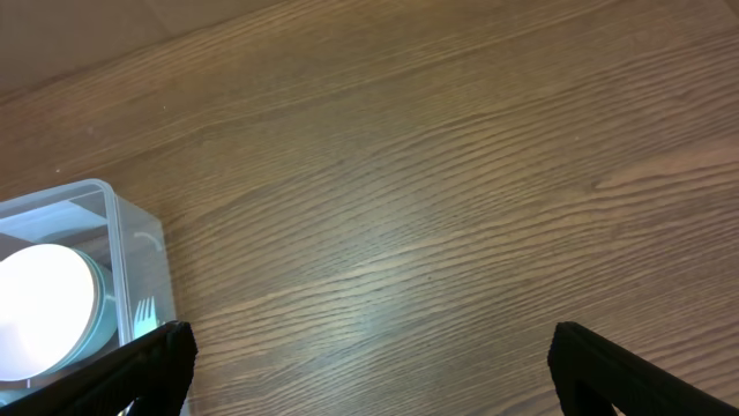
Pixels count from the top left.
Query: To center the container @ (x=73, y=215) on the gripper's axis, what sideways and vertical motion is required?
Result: left 294 millimetres, then down 91 millimetres
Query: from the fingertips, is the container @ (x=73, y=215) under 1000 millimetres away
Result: yes
